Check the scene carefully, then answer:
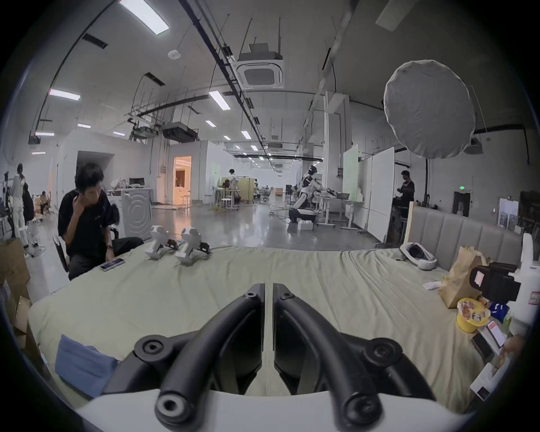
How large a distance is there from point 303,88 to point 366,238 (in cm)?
540.2

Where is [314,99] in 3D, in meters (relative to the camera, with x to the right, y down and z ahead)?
(1.578, -4.215, 4.558)

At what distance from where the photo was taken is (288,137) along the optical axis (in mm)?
7284

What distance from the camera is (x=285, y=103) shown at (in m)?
5.620

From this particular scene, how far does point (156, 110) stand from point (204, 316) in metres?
6.606

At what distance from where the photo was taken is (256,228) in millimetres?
3567

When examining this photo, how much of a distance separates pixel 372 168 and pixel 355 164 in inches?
24.64

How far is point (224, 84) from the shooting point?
140.20 inches

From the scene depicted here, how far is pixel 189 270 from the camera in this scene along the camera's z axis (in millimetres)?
652

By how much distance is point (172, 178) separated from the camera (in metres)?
6.320

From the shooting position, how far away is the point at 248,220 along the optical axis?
4.240 meters

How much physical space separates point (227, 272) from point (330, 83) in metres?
6.085

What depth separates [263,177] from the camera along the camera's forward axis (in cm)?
709.8

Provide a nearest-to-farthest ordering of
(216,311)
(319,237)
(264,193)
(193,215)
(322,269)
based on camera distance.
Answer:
(216,311), (322,269), (319,237), (193,215), (264,193)

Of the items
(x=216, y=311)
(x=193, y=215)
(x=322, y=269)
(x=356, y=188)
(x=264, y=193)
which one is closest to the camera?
(x=216, y=311)

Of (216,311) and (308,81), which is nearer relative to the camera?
(216,311)

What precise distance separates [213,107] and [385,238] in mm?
7367

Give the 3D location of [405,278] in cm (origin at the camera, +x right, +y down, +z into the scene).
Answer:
(67.9, 30.9, 57.0)

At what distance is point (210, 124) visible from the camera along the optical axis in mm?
6405

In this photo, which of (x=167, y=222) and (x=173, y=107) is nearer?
(x=167, y=222)

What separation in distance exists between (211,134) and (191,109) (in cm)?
165.9

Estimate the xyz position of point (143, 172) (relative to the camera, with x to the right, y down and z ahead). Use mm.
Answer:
(-5567, -1961, 5467)
